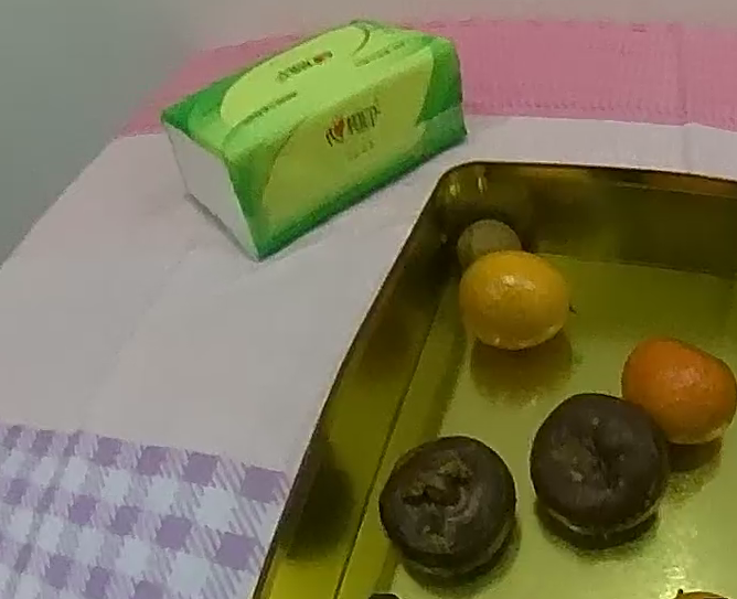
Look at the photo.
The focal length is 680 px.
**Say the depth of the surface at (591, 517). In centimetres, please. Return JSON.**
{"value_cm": 17.8}

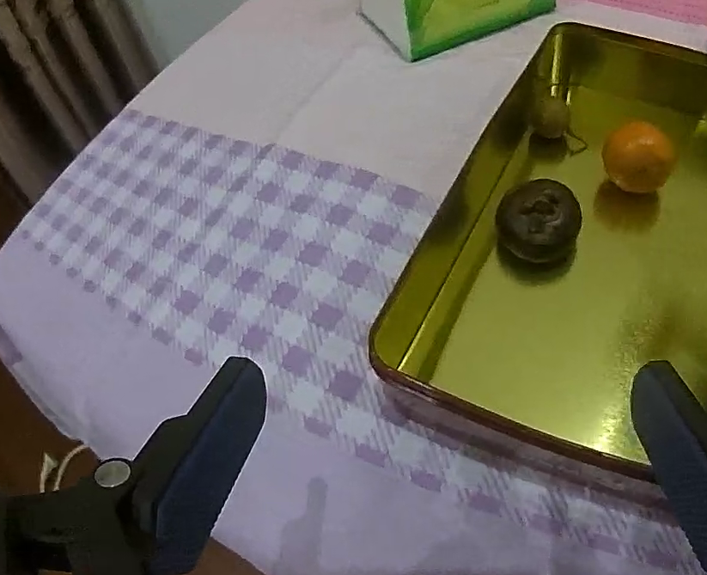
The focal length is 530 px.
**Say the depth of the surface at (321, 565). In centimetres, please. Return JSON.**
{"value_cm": 19.4}

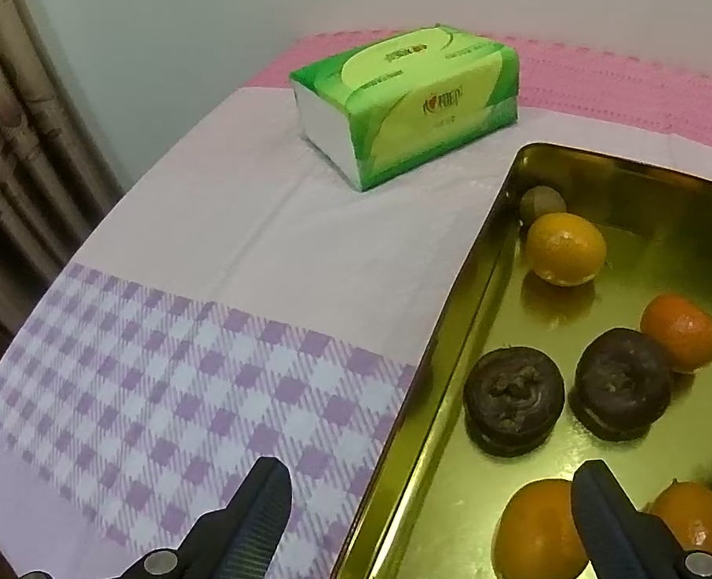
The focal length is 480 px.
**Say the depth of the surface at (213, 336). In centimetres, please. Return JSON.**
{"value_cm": 25.5}

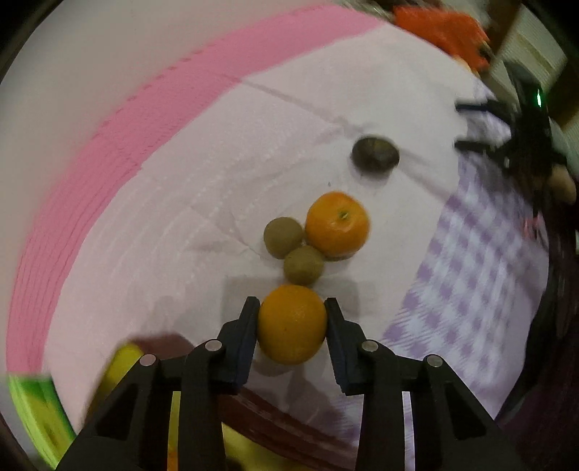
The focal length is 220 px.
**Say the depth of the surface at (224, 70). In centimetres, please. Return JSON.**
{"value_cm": 20.4}

